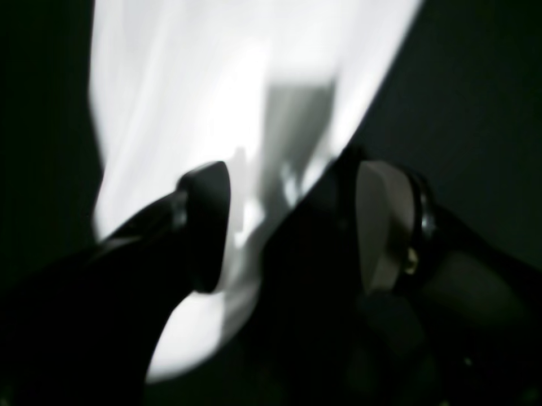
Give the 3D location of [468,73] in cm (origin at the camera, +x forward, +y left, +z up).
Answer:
(12.6, -8.6, 5.7)

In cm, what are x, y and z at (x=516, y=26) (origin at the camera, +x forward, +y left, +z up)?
(11.4, -9.9, 7.2)

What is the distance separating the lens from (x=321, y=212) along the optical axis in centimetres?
17.7

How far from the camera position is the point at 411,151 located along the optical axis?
0.146 m

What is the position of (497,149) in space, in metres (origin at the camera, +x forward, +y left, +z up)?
(0.131, -0.104, 0.025)

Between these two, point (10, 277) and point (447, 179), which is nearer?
point (447, 179)

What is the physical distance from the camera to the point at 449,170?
14.2 cm

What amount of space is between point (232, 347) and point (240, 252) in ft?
0.296

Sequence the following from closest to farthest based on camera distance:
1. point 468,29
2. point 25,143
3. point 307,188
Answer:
point 468,29 < point 307,188 < point 25,143

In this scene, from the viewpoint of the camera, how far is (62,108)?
0.227 metres

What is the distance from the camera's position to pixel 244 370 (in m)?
0.252

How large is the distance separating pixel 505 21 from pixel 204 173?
0.133m

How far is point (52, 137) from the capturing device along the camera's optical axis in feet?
0.797

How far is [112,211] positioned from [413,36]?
0.752 ft

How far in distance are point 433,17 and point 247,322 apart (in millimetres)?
217

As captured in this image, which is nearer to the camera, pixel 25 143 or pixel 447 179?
pixel 447 179

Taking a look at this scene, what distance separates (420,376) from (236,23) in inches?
9.28

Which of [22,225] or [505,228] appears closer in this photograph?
[505,228]

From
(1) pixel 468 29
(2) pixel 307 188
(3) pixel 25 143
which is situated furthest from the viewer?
(3) pixel 25 143

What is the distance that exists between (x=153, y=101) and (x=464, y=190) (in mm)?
183

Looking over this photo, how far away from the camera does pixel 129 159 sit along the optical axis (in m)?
0.220

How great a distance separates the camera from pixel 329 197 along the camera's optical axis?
171 millimetres

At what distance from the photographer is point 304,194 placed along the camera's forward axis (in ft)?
0.581
